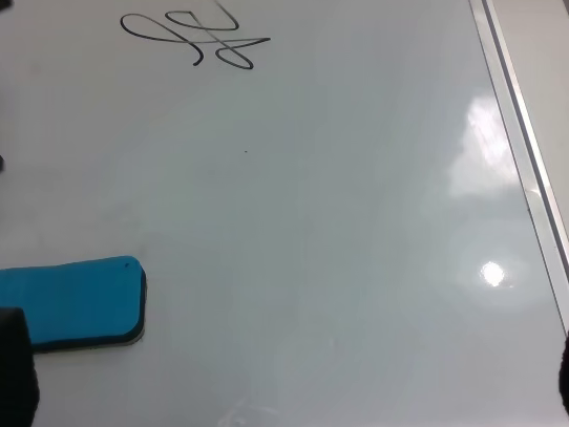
Out of the point at <146, 66> and the point at <555, 344>, which is closer in? Use a full sentence.
Of the point at <146, 66> and the point at <555, 344>, the lower depth value goes to the point at <555, 344>.
In three-dimensional space, how far apart are the point at <23, 207> and the point at <146, 66>? Use a full sentence.
A straight line from the point at <23, 207> to the point at <146, 66> would be 14 cm long.
Which is further into the scene, the point at <23, 207> or the point at <323, 36>? Use a full sentence.
Between the point at <323, 36> and the point at <23, 207>, the one that lies farther from the camera is the point at <323, 36>.
What is the distance between the camera and the point at <458, 298>? Use a full sentence.
From the lens, the point at <458, 298> is about 38 cm away.
What is the depth value of the point at <420, 240>? Use a full sentence.
The point at <420, 240> has a depth from the camera of 40 cm.
what is distance between the point at <398, 69> and the point at <555, 344>
Use a full sentence.
The distance of the point at <398, 69> from the point at <555, 344> is about 23 cm.
How far away does the point at <398, 69> sit from the point where this was shot? Use a full sentence.
In this image, the depth of the point at <398, 69> is roughly 49 cm.
